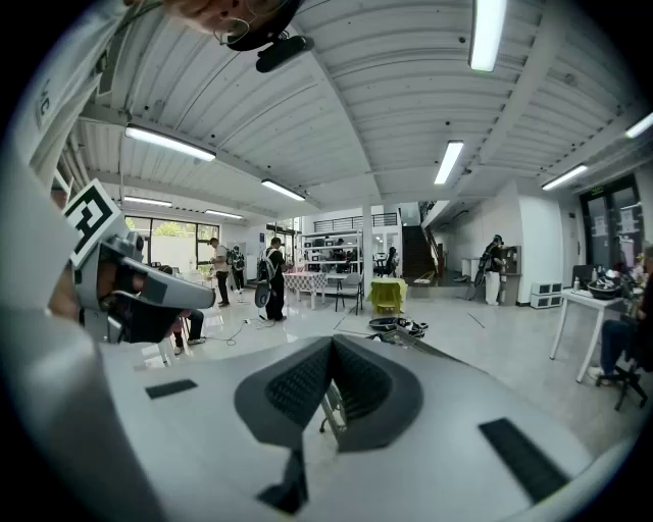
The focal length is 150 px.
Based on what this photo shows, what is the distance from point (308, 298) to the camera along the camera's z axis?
4.18m

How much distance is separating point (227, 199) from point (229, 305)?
9.491 ft

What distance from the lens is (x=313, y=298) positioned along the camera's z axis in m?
3.22

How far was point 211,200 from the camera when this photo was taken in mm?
3344

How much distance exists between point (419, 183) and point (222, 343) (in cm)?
494.5

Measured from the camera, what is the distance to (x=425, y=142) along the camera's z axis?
1.83 meters

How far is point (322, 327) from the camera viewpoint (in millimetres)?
2400

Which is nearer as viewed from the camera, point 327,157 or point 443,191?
point 327,157

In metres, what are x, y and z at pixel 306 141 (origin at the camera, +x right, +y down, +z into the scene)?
(-0.372, -1.769, 1.970)

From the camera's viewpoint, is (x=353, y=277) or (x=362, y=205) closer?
(x=353, y=277)

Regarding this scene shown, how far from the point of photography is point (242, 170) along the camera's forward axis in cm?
224.9

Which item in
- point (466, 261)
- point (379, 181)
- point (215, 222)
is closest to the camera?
point (379, 181)

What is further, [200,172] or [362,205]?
[362,205]

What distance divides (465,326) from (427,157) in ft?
9.66

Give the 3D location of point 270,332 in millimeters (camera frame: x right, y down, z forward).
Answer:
(-940, 1146, 2179)

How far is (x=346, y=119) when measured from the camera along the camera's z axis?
1.39 m

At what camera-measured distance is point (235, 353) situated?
156.5cm

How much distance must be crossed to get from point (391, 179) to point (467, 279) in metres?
3.95

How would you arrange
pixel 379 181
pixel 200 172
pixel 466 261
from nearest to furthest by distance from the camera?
pixel 200 172 → pixel 379 181 → pixel 466 261

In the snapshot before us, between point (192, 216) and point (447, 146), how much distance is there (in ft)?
22.99

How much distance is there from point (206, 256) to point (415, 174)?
7.29 m

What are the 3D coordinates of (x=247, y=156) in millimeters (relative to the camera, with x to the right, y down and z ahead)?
(-1428, -1750, 2154)

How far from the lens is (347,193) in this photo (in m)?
4.04
